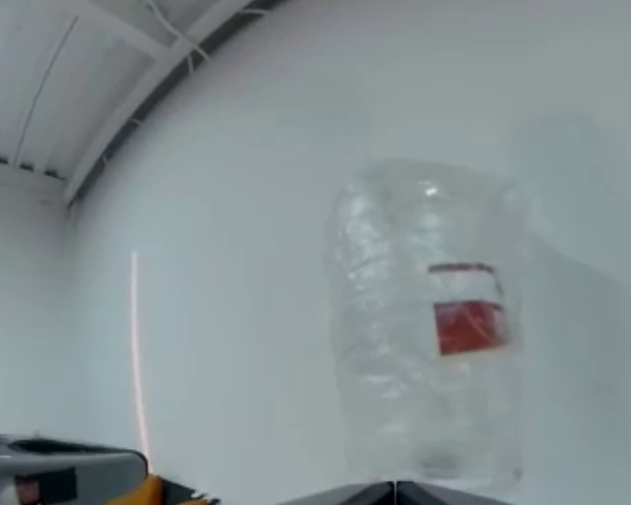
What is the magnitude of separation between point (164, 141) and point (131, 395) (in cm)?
128.8

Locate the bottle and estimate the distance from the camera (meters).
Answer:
[432,326], 0.292 meters

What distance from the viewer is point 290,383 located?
74.1 cm

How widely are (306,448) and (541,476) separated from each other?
0.561m

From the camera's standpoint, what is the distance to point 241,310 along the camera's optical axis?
0.919 m

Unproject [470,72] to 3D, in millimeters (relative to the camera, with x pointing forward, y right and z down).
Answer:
(691, 359, -490)

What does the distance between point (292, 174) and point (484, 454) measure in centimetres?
86.2

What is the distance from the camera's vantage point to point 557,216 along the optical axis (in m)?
0.479

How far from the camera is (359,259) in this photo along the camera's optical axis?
37.7 cm

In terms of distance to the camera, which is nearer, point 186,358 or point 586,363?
point 586,363

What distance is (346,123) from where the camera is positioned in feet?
2.857

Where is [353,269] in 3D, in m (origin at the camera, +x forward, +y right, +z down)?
(0.379, 0.047, 0.020)

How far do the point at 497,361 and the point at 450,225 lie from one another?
171mm

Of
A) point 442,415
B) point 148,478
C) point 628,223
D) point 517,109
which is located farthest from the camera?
point 148,478

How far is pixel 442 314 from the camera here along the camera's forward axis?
292mm

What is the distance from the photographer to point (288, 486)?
66.5 cm

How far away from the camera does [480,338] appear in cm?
28.0

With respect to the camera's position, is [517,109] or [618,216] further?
[517,109]
